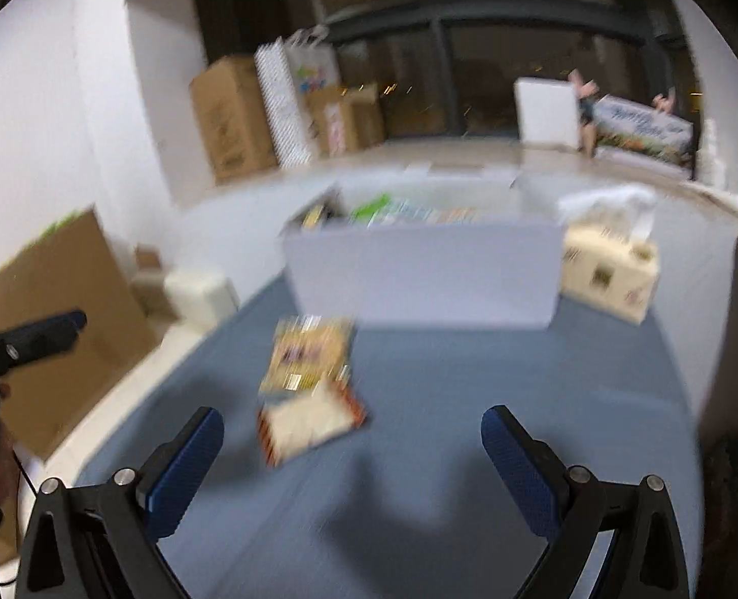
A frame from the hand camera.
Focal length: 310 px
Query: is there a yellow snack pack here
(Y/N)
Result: Y.
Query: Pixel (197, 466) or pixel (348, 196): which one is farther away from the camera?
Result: Pixel (348, 196).
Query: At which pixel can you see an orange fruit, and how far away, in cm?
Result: There isn't an orange fruit in this view.
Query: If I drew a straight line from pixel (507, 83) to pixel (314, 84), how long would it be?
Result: About 59.6 centimetres.
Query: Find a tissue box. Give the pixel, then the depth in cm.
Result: (609, 272), 27.3 centimetres
